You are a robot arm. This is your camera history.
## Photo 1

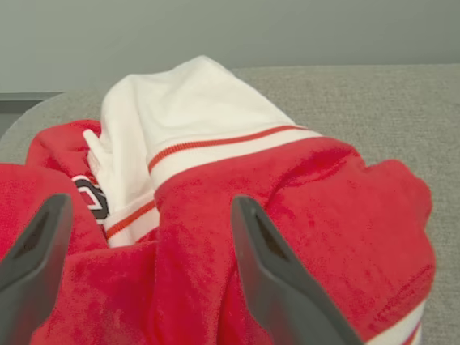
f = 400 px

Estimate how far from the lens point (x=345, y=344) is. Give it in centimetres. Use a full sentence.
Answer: By my estimate, point (x=345, y=344) is 6.9 centimeters from the camera.
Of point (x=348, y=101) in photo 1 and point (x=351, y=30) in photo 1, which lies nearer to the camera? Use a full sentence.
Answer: Between point (x=348, y=101) in photo 1 and point (x=351, y=30) in photo 1, the one more in the foreground is point (x=348, y=101) in photo 1.
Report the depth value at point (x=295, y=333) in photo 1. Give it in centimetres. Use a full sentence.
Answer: The camera sees point (x=295, y=333) in photo 1 at a depth of 7.2 centimeters.
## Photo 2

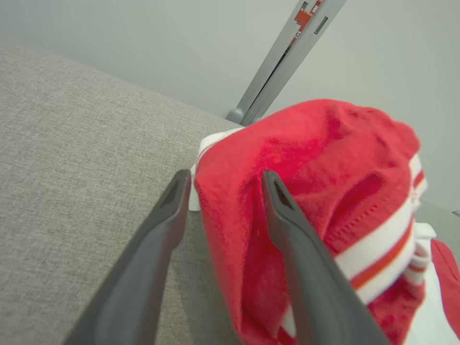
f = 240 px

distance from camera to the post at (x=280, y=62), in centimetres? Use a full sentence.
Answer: From where the picture was taken, the post at (x=280, y=62) is about 51.3 centimeters away.
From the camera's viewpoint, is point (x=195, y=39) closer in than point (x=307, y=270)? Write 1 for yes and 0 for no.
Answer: 0
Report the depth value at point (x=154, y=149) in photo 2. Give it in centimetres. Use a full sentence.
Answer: The z-distance from the camera to point (x=154, y=149) in photo 2 is 19.1 centimeters.
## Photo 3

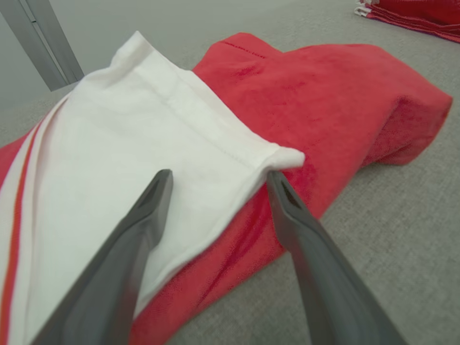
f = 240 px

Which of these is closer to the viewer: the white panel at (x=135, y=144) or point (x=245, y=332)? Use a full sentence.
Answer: Of the white panel at (x=135, y=144) and point (x=245, y=332), the one in front from the camera's view is point (x=245, y=332).
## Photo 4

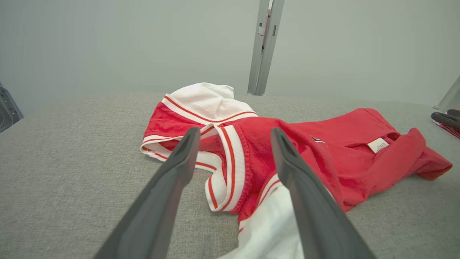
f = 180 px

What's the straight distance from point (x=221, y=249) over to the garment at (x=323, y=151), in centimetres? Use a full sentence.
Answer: The straight-line distance between point (x=221, y=249) and the garment at (x=323, y=151) is 12.7 centimeters.
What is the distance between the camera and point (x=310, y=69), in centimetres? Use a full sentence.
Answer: From where the picture was taken, point (x=310, y=69) is about 70.1 centimeters away.
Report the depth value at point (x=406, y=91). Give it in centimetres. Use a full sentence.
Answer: The picture puts point (x=406, y=91) at a depth of 80.2 centimeters.
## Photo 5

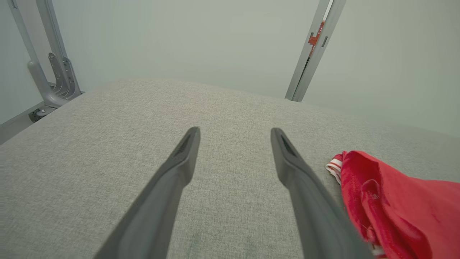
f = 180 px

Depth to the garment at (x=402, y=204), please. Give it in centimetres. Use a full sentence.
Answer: In this image, the depth of the garment at (x=402, y=204) is roughly 16.3 centimeters.
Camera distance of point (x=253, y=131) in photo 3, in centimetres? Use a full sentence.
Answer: The z-distance from the camera to point (x=253, y=131) in photo 3 is 12.3 centimeters.
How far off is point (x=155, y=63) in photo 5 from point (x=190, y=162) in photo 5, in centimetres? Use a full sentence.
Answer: Going straight from point (x=190, y=162) in photo 5 to point (x=155, y=63) in photo 5 covers 74.2 centimeters.
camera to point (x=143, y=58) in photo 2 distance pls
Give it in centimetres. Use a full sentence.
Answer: The depth of point (x=143, y=58) in photo 2 is 49.0 centimeters.
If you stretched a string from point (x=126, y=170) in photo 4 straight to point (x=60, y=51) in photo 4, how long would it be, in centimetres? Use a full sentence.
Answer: The distance of point (x=126, y=170) in photo 4 from point (x=60, y=51) in photo 4 is about 67.3 centimeters.
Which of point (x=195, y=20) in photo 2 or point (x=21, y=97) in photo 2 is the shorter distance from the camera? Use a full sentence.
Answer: The nearer to the camera, of point (x=195, y=20) in photo 2 and point (x=21, y=97) in photo 2, is point (x=21, y=97) in photo 2.
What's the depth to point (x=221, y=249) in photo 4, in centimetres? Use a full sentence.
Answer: The distance between the lens and point (x=221, y=249) in photo 4 is 15.1 centimeters.
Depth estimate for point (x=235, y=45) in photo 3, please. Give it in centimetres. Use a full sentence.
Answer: The distance from the camera to point (x=235, y=45) in photo 3 is 17.2 centimeters.
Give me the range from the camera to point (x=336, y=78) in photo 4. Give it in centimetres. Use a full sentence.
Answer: The estimated depth of point (x=336, y=78) in photo 4 from the camera is 73.5 centimeters.
